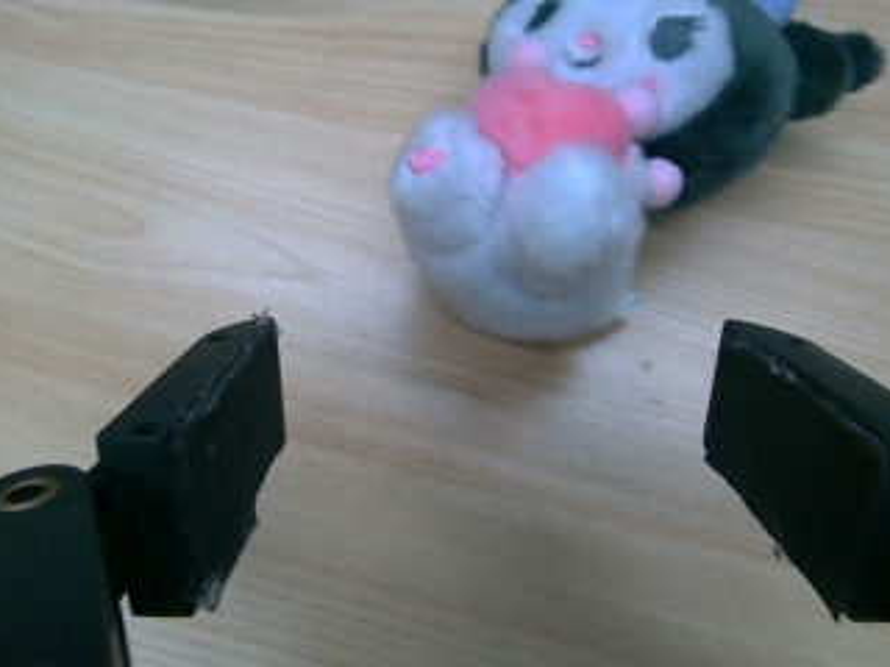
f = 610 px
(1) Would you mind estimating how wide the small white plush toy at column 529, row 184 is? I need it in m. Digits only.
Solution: 0.047
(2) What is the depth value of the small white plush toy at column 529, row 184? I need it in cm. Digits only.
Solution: 10.7
